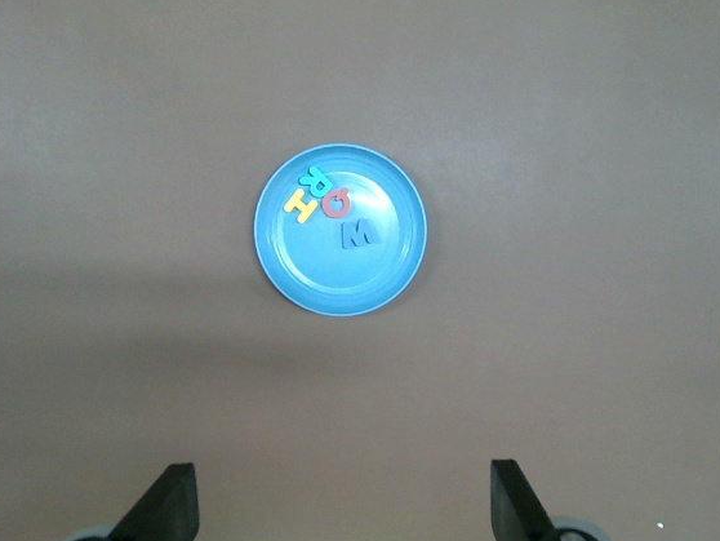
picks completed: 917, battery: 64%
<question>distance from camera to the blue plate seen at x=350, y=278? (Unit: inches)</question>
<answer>23.5 inches</answer>
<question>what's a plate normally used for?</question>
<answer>serving food</answer>
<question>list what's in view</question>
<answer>A blue plate holding four colorful letters sits on a brownish-grey surface, with two dark gripper fingers at the bottom edge.</answer>
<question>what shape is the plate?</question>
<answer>The plate is round.</answer>
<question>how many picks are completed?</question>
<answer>917 picks are completed.</answer>
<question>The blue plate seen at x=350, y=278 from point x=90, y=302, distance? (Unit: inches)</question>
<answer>12.4 inches</answer>
